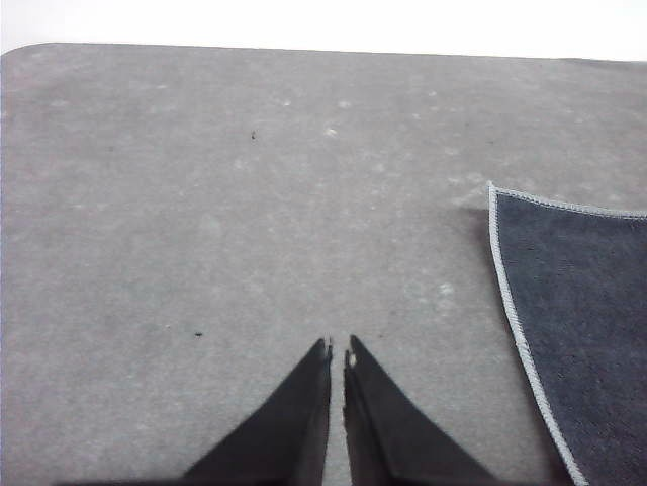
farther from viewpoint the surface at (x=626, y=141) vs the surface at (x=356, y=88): surface at (x=356, y=88)
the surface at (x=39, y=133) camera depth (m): 0.438
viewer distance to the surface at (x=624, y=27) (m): 0.689
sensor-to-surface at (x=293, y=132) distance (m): 0.467
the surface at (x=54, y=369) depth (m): 0.236
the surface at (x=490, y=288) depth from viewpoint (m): 0.300
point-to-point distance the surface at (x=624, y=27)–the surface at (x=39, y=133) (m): 0.787
